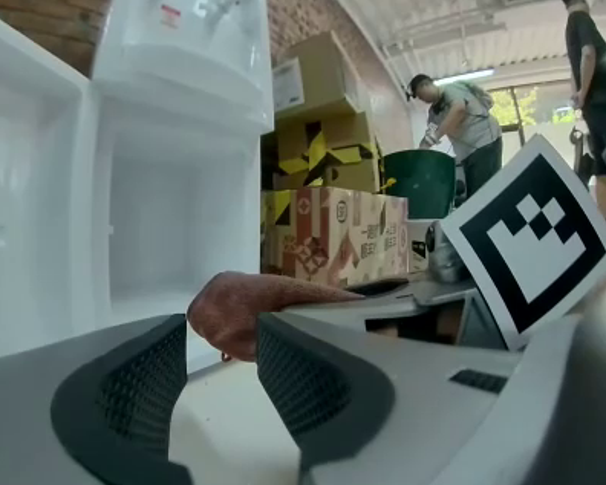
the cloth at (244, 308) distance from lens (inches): 7
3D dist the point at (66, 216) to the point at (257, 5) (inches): 20
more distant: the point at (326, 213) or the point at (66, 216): point at (326, 213)
